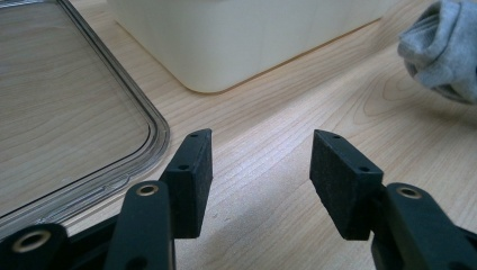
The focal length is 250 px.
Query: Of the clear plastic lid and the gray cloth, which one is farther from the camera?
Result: the clear plastic lid
